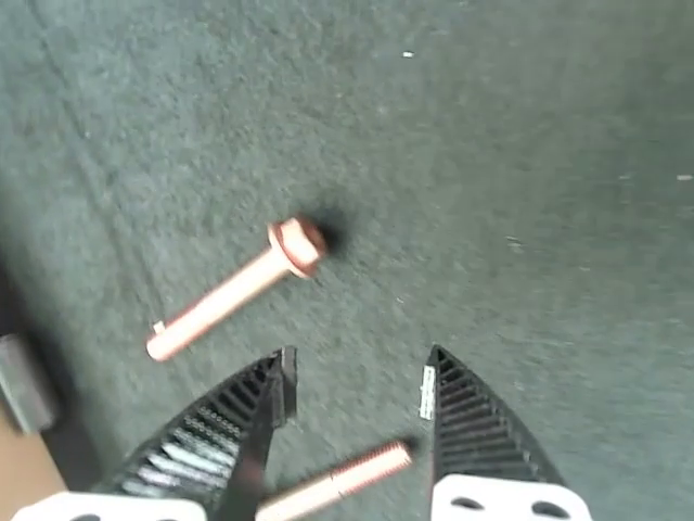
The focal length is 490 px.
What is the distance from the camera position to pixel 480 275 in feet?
0.58

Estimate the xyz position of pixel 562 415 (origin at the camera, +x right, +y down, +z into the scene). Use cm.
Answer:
(8.9, 6.4, 19.6)

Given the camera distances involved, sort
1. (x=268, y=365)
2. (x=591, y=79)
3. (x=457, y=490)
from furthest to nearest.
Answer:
1. (x=591, y=79)
2. (x=268, y=365)
3. (x=457, y=490)

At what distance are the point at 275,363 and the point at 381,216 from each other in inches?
3.02

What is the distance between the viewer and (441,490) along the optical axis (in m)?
0.07

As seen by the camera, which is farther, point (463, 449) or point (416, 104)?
point (416, 104)

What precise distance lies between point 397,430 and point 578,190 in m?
0.12

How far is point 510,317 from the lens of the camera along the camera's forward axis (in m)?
0.18

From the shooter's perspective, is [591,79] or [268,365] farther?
[591,79]

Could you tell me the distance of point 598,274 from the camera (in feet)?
0.56

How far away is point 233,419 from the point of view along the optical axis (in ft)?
0.30

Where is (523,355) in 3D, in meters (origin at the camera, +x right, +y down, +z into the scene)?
(0.070, 0.039, 0.188)

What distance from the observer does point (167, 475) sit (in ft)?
0.26

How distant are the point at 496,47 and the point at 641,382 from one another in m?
0.13

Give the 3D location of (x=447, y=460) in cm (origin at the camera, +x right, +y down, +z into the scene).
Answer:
(1.9, 3.5, 8.4)

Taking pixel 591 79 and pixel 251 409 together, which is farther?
pixel 591 79

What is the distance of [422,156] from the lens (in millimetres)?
163

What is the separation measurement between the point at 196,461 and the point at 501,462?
2.01 inches

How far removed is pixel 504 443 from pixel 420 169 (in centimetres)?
9.9

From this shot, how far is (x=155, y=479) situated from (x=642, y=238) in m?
0.16

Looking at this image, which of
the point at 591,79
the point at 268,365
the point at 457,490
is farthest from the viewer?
the point at 591,79

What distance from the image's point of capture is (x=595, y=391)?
0.624 feet

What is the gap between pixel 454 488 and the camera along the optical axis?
0.07 metres
